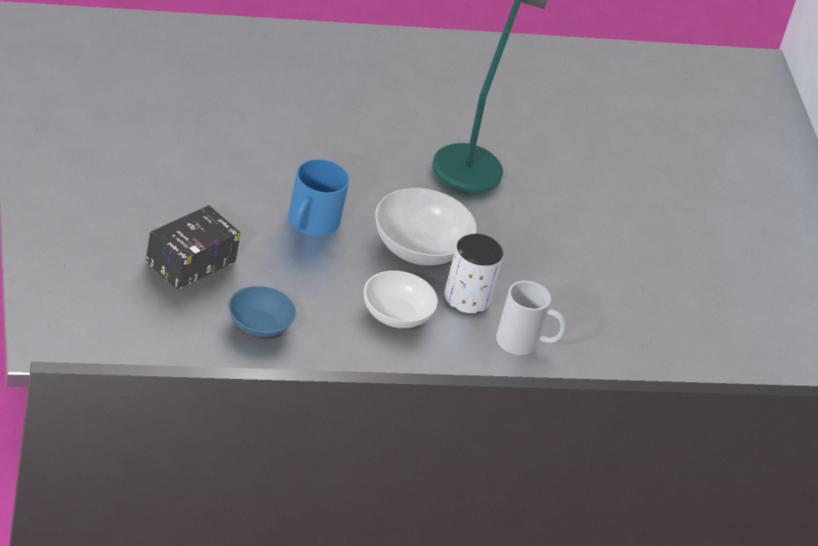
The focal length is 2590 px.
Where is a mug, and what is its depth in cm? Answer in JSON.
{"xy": [527, 318], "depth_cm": 397.4}
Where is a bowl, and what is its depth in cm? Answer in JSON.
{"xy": [262, 310], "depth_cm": 398.6}
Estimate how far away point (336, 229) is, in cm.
416.6
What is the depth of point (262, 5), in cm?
569.0
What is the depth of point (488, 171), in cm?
432.4
